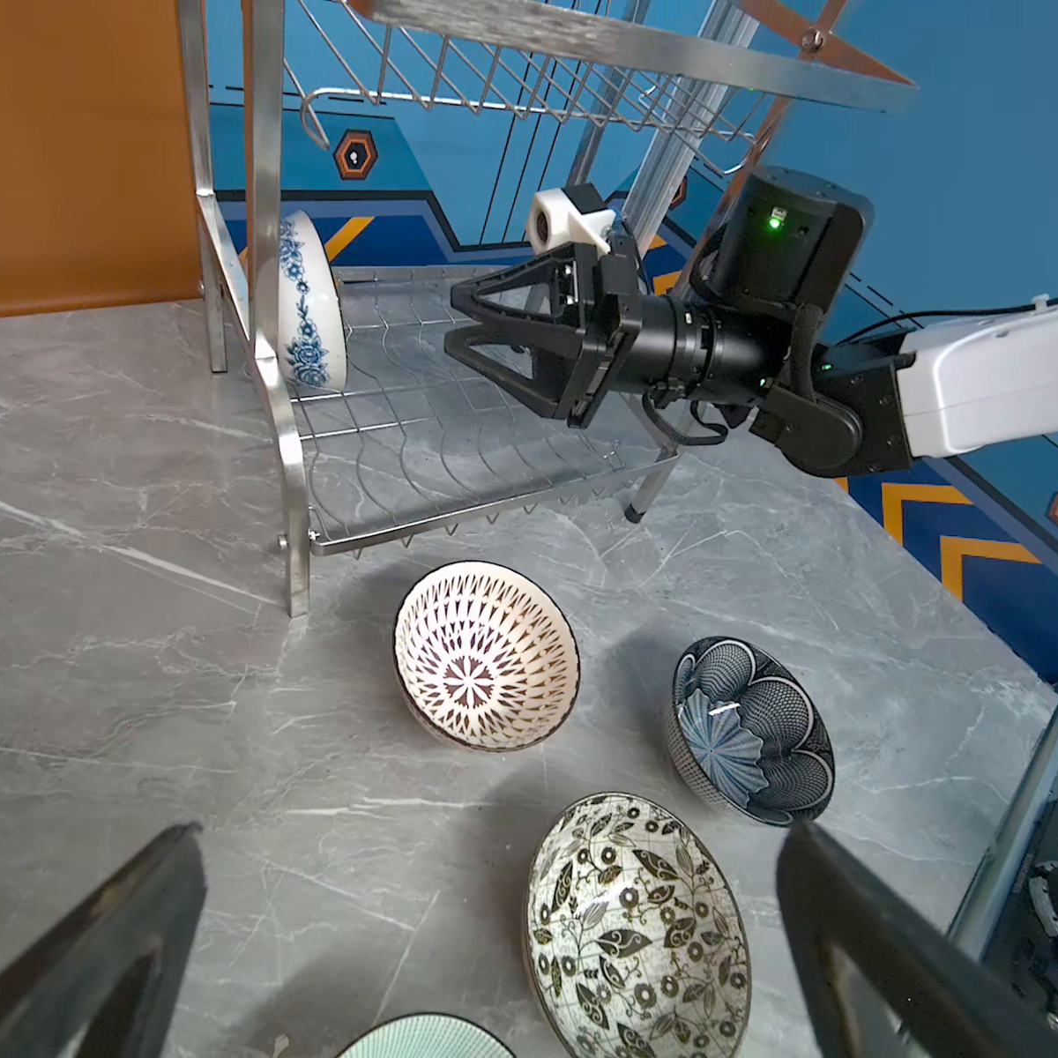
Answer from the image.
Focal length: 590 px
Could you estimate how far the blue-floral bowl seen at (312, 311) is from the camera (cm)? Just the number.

39.1

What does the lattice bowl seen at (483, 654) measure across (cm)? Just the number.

11.0

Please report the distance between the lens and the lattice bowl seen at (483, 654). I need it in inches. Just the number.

15.5

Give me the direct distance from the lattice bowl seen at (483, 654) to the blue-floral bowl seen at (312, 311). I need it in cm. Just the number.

24.0

